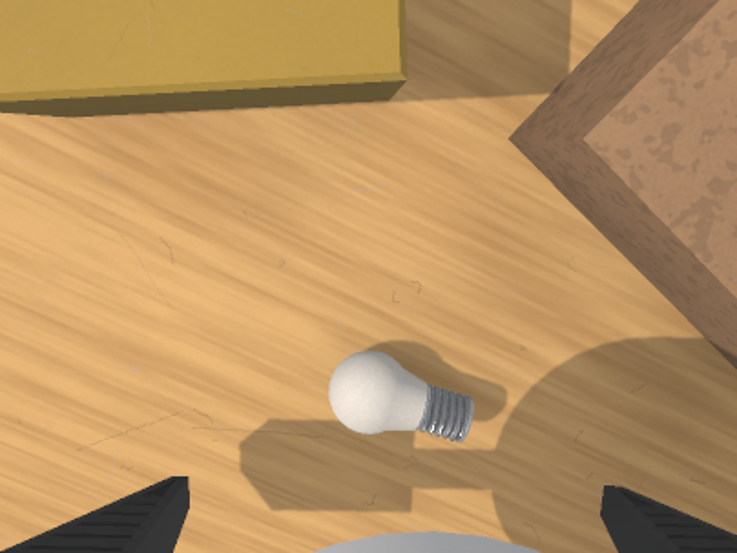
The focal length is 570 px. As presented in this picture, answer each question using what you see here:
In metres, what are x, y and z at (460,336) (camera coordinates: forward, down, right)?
(0.147, 0.015, 0.024)

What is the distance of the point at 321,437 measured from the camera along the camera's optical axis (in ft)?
0.503

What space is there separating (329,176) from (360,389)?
0.167 feet

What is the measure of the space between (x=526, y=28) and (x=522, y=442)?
0.341ft

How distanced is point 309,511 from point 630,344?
0.319ft

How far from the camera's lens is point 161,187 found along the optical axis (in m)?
0.137

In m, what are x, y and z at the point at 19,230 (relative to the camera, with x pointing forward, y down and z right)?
(0.138, -0.011, -0.086)

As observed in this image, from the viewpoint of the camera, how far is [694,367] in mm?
151

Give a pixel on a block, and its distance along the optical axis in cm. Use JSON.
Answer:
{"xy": [148, 17], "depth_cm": 8.1}

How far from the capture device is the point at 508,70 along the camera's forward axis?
0.132 m

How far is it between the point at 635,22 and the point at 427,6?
0.143 ft

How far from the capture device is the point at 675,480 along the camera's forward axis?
0.520 ft

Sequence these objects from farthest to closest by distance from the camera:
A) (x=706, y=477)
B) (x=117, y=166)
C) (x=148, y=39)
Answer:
(x=706, y=477), (x=117, y=166), (x=148, y=39)

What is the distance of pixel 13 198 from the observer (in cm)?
13.6

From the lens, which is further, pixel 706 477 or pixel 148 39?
pixel 706 477

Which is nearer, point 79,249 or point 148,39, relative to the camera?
point 148,39

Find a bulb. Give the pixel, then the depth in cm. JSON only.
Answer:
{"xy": [394, 398], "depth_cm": 13.1}

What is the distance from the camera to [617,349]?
0.149 metres

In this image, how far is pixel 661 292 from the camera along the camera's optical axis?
14.4 centimetres
